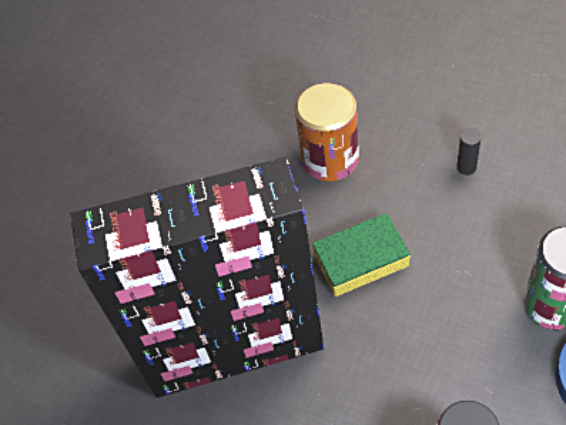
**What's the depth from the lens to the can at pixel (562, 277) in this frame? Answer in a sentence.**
The camera sees the can at pixel (562, 277) at a depth of 0.844 meters.

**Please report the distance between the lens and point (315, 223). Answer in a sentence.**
Seen from the camera, point (315, 223) lies at a depth of 1.053 meters.

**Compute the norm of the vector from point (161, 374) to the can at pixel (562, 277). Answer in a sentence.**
Going straight from point (161, 374) to the can at pixel (562, 277) covers 0.428 meters.

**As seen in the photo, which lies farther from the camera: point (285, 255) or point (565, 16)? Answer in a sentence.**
Of point (285, 255) and point (565, 16), the one with the larger depth is point (565, 16).

